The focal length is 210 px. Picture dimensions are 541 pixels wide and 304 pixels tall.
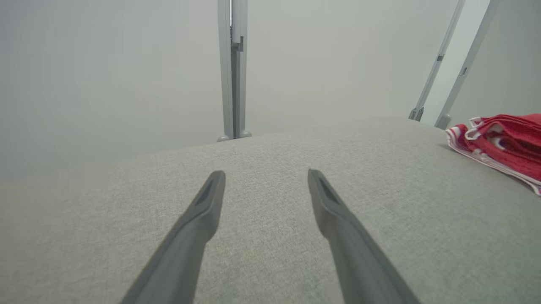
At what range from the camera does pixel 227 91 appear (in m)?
0.557

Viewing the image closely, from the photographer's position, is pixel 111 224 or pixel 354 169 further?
pixel 354 169

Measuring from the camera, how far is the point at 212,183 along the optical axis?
0.091m

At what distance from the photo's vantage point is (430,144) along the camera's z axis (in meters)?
0.344

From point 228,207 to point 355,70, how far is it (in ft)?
2.308

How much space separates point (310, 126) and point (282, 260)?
0.645 metres

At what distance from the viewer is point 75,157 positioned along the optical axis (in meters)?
0.438

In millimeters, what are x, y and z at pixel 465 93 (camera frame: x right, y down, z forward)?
(881, -247, 912)

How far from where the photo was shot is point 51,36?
33.5 cm

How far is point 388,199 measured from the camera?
0.206 meters

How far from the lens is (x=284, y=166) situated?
0.825 ft

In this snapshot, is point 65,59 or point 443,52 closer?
point 65,59

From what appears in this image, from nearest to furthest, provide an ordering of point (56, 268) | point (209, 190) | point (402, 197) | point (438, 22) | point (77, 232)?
point (209, 190), point (56, 268), point (77, 232), point (402, 197), point (438, 22)

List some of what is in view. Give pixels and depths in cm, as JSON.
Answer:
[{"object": "garment", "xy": [502, 144], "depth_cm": 28.0}]

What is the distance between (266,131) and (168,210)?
522mm

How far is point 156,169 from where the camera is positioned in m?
0.244

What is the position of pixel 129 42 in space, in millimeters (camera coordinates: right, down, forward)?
(-276, -209, 401)

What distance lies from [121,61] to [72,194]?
32.0 centimetres
